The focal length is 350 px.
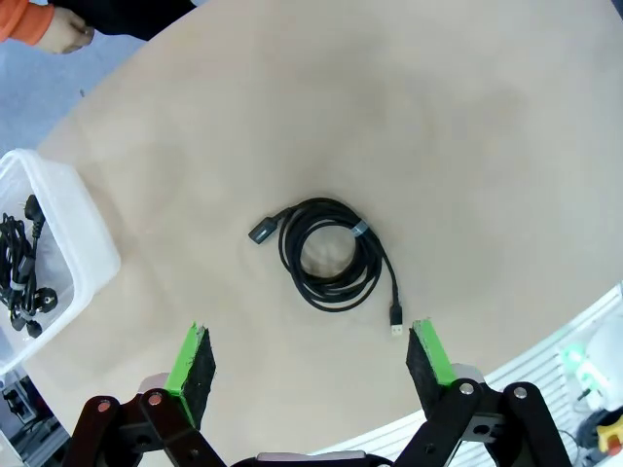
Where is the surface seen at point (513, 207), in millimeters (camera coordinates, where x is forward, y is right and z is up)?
(371, 241, 38)

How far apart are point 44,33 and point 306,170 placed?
0.507m

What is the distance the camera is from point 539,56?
0.336m

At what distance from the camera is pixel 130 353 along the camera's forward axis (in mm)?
447

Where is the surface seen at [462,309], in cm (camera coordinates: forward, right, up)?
(39.6, 18.5, -8.5)

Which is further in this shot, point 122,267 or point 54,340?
point 54,340

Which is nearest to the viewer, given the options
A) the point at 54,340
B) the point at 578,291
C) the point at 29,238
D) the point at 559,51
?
the point at 559,51

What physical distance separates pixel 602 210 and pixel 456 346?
0.277m

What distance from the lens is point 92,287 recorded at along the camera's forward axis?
0.339m

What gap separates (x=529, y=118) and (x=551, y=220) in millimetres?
129

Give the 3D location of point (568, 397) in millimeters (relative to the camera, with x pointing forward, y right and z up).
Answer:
(552, 551, -336)

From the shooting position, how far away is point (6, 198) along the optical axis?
352 mm

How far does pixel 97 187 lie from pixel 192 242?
160 mm

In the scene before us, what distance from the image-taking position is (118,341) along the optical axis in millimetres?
446

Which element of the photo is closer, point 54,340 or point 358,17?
point 358,17

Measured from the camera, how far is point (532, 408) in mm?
79

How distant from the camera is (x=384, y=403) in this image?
425mm

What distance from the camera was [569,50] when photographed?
1.075 ft

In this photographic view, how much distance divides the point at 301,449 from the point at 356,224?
33.5 centimetres

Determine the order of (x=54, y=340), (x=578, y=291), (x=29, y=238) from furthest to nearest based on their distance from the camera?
(x=54, y=340)
(x=29, y=238)
(x=578, y=291)

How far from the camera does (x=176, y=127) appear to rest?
0.390m

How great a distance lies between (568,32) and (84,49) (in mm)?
1815
